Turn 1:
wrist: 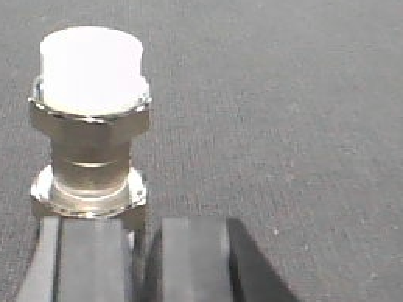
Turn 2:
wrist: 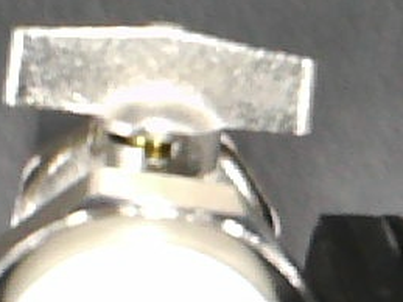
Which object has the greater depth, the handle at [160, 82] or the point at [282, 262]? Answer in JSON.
{"value": "handle at [160, 82]"}
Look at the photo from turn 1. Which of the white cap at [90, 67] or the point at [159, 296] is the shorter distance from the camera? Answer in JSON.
{"value": "point at [159, 296]"}
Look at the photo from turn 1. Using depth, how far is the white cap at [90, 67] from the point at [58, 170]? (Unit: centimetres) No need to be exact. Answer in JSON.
{"value_cm": 5}
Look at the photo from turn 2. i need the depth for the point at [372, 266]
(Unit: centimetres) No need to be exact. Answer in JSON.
{"value_cm": 10}
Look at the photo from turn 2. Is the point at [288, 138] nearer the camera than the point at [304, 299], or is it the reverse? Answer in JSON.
{"value": "point at [304, 299]"}
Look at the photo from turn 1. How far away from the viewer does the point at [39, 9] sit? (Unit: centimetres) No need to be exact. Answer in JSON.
{"value_cm": 58}
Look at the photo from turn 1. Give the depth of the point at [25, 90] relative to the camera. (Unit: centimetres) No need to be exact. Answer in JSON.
{"value_cm": 47}
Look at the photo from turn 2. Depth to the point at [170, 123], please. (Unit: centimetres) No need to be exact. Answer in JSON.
{"value_cm": 12}
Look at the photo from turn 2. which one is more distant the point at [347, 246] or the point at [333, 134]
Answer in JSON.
{"value": "point at [333, 134]"}
